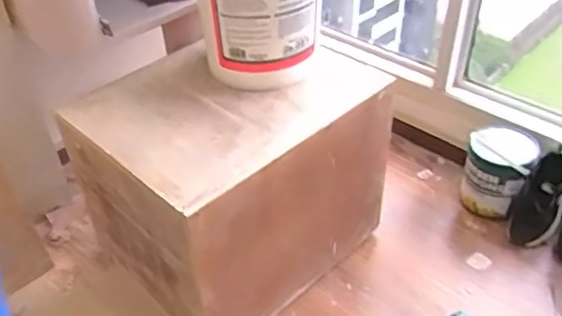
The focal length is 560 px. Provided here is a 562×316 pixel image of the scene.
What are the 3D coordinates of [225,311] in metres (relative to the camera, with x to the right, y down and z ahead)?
(-0.120, 0.333, 1.205)

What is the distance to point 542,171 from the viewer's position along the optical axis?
1.542 m

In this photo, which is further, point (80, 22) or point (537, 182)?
point (537, 182)

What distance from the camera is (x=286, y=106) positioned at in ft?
3.986

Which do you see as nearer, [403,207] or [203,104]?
[203,104]

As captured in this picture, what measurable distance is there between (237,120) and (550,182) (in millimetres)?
872

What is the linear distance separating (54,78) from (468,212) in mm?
1213

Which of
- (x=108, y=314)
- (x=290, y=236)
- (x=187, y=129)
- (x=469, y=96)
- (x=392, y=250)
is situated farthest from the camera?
(x=469, y=96)

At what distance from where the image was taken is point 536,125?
1686 millimetres

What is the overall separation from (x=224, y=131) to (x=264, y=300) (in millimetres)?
436

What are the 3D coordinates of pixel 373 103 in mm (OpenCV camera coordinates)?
(210, -125, 1310)

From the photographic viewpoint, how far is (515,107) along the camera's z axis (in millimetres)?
1718

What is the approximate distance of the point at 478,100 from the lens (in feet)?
5.744

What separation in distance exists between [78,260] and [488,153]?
1.152 meters

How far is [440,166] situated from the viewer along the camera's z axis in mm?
1854

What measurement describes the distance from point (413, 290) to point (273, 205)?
2.068ft

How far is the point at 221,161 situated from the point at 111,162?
0.227 meters

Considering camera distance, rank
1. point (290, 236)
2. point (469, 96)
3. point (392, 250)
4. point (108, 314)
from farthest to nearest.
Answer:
point (469, 96) > point (392, 250) > point (108, 314) > point (290, 236)

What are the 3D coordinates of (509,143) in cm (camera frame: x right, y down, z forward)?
(64.9, -4.1, 165.7)

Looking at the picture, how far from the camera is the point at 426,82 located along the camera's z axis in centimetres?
185.1

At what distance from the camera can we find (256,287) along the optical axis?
1260 millimetres

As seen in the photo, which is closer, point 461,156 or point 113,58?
point 113,58

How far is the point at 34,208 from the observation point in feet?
5.259
